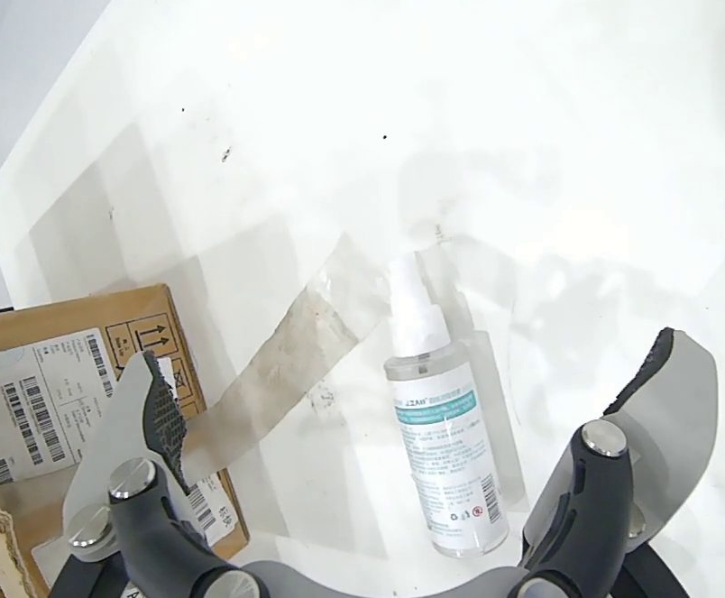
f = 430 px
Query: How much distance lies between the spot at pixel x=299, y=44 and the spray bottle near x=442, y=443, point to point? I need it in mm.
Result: About 210 millimeters
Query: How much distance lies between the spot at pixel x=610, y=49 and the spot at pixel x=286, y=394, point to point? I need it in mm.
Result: About 259 millimeters
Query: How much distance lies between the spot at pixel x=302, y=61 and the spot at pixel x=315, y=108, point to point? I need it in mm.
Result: About 25 millimeters
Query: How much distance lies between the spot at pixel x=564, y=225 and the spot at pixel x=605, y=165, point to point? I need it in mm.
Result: About 27 millimeters
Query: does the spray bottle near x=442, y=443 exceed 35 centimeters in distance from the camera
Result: Nope
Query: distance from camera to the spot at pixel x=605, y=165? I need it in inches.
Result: About 6.0 inches
